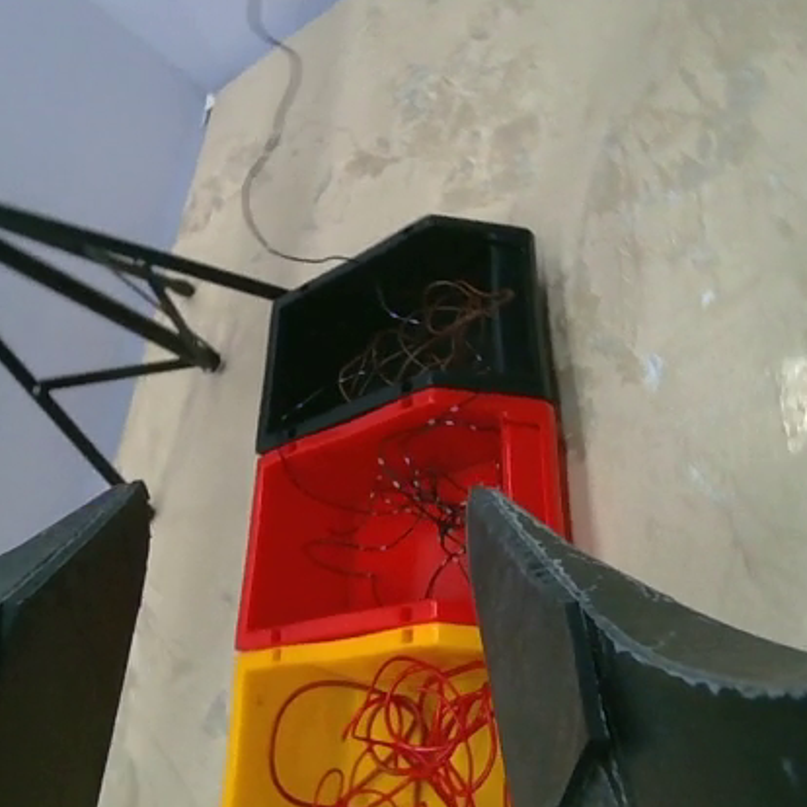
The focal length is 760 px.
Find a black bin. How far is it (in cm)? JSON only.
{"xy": [441, 307], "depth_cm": 50.3}
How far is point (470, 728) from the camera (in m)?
0.381
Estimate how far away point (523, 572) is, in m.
0.114
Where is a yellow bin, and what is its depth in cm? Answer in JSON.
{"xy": [310, 745], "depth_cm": 41.6}
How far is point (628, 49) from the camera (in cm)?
50.8
